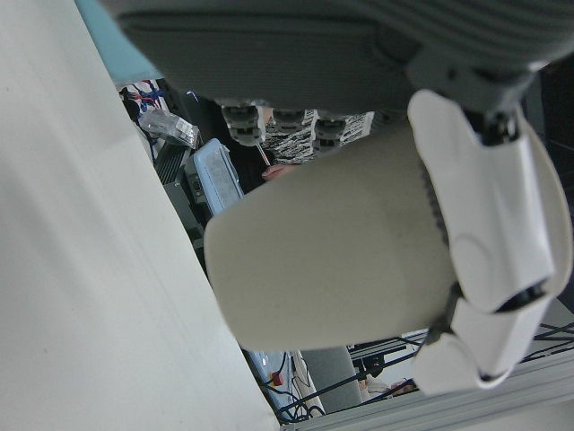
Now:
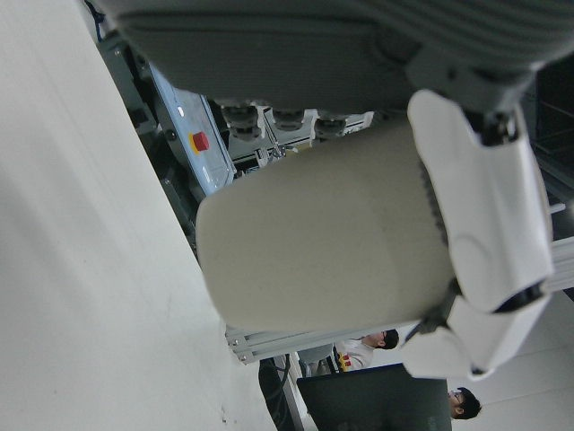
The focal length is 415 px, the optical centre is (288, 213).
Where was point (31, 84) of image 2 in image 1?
[134, 268]
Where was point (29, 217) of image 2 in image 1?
[143, 399]
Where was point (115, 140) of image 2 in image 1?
[188, 284]
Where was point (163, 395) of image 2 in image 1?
out of view
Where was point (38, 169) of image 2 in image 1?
[145, 348]
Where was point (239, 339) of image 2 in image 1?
out of view
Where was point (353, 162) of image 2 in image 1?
moved
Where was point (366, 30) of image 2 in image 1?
on the gripper
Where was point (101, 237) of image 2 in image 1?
[188, 389]
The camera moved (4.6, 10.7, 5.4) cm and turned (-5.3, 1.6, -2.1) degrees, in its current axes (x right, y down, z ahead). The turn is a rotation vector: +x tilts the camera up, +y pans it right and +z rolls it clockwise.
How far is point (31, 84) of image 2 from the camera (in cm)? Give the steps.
Match in image 1: (134, 268)
Lens distortion: small
Without the rotation = (134, 268) rotated by (5.3, -1.6, 2.1) degrees = (121, 224)
Parallax in y = 224 - 84 = 140 px
Pixels from centre = 224 - 213 = 11 px
Depth = (focal length * move down - pixels from centre * move ahead) / parallax = (415 * 10.7 - 11 * 5.4) / 140 = (4440.5 - 59.4) / 140 = 4381.1 / 140 = 31.3 cm
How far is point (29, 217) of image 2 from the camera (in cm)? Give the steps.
Match in image 1: (143, 399)
Lens distortion: small
Without the rotation = (143, 399) rotated by (5.3, -1.6, 2.1) degrees = (129, 351)
Parallax in y = 351 - 217 = 134 px
Pixels from centre = 351 - 213 = 138 px
Depth = (focal length * move down - pixels from centre * move ahead) / parallax = (415 * 10.7 - 138 * 5.4) / 134 = (4440.5 - 745.2) / 134 = 3695.3 / 134 = 27.6 cm
